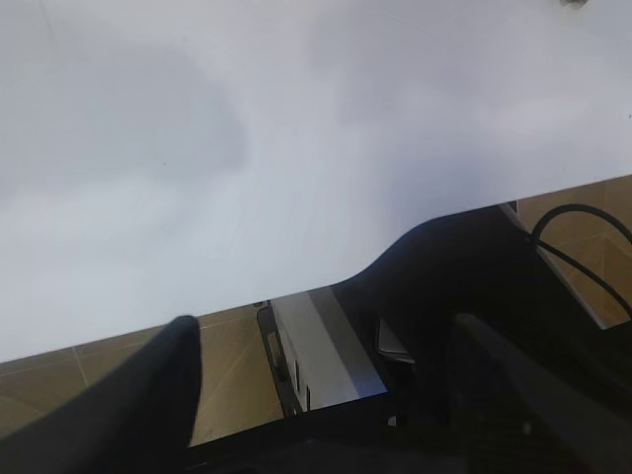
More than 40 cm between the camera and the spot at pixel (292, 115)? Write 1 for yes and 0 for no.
0
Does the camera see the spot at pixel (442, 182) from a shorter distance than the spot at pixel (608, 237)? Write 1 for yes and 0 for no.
1
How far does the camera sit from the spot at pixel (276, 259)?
roughly 25.8 cm
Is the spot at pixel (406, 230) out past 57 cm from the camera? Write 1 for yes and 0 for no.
0
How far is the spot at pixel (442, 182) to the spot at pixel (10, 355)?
roughly 24.0 cm
